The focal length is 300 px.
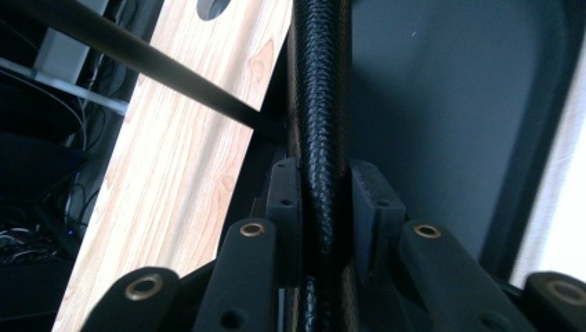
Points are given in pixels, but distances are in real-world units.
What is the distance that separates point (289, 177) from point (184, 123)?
0.23 m

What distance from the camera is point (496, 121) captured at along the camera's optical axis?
0.531ft

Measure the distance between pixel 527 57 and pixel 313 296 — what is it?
17.1 centimetres

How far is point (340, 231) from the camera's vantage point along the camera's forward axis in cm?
9.1

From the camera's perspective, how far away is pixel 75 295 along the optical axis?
0.33m

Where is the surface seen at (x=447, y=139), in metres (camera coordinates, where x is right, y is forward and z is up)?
(0.089, 0.173, 0.016)

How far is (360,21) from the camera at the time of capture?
0.698 feet

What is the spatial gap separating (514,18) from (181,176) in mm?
270

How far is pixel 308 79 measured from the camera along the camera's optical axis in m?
0.10

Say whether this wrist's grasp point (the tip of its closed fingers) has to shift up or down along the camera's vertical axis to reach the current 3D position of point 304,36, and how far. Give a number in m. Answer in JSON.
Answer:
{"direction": "up", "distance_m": 0.053}

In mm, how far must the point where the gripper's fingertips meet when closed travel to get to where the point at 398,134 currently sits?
98

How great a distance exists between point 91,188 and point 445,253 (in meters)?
1.80

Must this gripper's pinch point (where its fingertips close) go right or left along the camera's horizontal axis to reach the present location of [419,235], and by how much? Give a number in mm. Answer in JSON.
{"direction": "right", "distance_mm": 19}

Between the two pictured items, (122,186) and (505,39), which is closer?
(505,39)

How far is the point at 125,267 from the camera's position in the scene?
294mm

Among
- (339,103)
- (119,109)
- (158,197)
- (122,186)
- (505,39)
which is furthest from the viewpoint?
(119,109)

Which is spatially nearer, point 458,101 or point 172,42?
point 458,101

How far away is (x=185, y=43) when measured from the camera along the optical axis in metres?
0.31

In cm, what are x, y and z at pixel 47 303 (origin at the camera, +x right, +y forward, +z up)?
(-91.4, 110.9, -51.1)

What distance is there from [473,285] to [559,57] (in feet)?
0.53

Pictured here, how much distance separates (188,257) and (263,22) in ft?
0.70

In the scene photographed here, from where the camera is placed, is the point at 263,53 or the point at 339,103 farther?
the point at 263,53

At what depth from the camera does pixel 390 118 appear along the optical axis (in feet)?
0.63

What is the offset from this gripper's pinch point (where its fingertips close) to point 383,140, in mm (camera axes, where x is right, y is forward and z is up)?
(48, 79, 24)

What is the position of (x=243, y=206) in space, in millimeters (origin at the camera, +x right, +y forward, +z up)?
(-34, 207, -28)

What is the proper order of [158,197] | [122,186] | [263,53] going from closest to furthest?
[263,53] → [158,197] → [122,186]

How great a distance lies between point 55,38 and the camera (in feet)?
3.93
